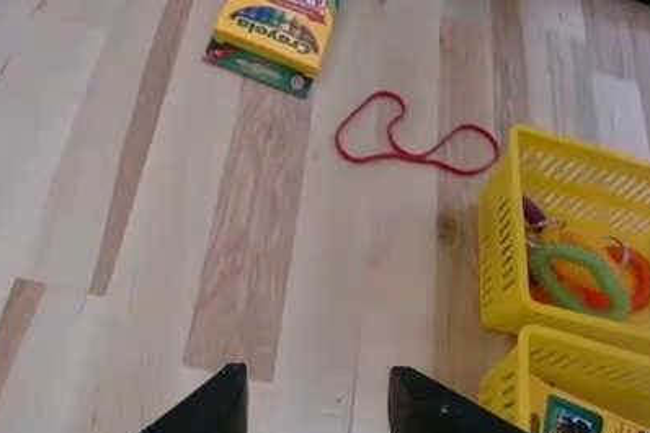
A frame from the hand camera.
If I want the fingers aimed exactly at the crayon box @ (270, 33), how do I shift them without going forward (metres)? 0.011 to the left / 0.094 up
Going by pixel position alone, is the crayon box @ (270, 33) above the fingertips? yes
